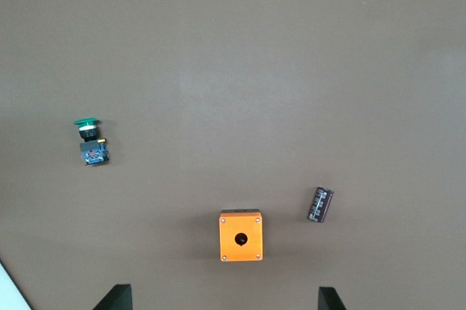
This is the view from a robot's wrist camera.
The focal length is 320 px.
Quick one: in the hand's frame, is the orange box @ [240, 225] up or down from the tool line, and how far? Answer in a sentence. In the tool frame, the vertical correction needed to align with the orange box @ [240, 225] is 6.1 cm down.
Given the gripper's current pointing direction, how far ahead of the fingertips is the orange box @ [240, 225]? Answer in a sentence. For the fingertips to be even with the orange box @ [240, 225], the arm must advance 37.0 cm.
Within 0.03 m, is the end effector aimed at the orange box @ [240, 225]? no
